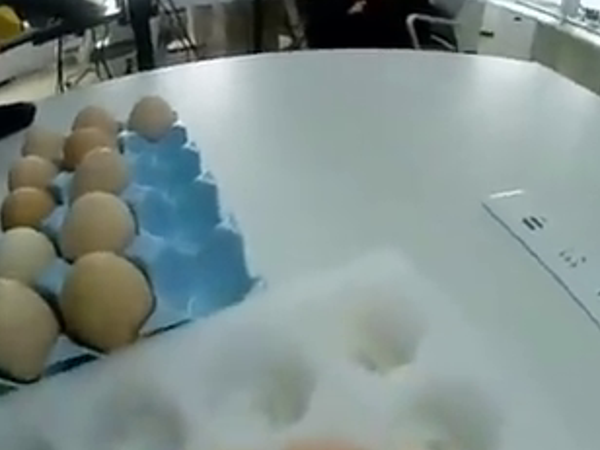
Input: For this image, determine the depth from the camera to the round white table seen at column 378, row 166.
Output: 13.0 inches from the camera.
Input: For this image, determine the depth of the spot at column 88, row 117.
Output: 11.4 inches from the camera.
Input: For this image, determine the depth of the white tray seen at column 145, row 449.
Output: 4.7 inches from the camera.
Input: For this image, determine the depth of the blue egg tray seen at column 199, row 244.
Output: 8.5 inches from the camera.
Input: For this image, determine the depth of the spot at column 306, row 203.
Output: 11.2 inches from the camera.
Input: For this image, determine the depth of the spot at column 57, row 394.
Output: 5.2 inches from the camera.
